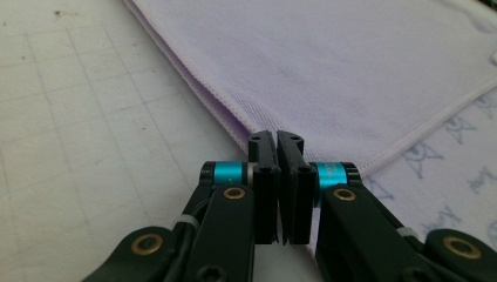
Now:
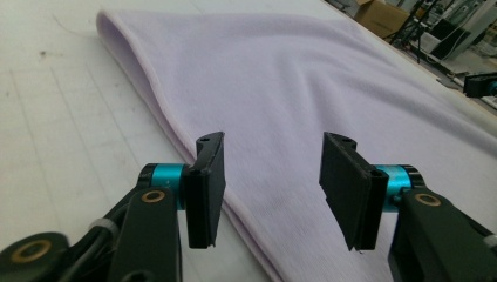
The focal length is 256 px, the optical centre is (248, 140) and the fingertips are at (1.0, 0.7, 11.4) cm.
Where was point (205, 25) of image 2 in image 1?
out of view
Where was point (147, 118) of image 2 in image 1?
[168, 79]
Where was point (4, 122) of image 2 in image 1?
[21, 87]
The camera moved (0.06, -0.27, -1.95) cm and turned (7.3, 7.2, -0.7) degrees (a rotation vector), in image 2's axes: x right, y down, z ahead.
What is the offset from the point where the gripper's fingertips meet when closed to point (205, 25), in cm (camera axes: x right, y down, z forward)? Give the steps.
In image 1: out of view, so can't triangulate
Depth ≈ 24.3 cm
Right of the camera ≈ -4.1 cm
Down from the camera ≈ -11.1 cm
Offset = (right, down, depth) - fingertips = (-4.1, -11.1, 24.3) - (1.0, 0.7, 11.4) = (-5.1, -11.8, 12.9) cm
Between the fingers? no
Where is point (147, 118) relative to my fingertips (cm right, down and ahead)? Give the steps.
In image 1: (168, 79)
Lens distortion: small
Corrected for the turn = (168, 79) rotated by (-7.3, -7.2, 0.7) degrees = (134, 109)
Disparity in x = 134 - 147 = -13 px
Pixels from centre = 134 - 248 = -114 px
Depth = (focal length × move right - pixels from centre × move ahead) / disparity = (256 × 0.06 - (-114) × (-1.95)) / (-13) = (15.36 - 222.3) / (-13) = -206.94 / (-13) = 15.9 cm
Right of the camera = (x - centre x) × depth / focal length = (147 - 248) × 15.9 / 256 = -6.3 cm
Down from the camera = (y - centre y) × depth / focal length = (118 - 140) × 15.9 / 256 = -1.4 cm
Offset = (right, down, depth) - fingertips = (-6.3, -1.4, 15.9) - (1.0, 0.7, 11.4) = (-7.3, -2.1, 4.5) cm
Between the fingers? no
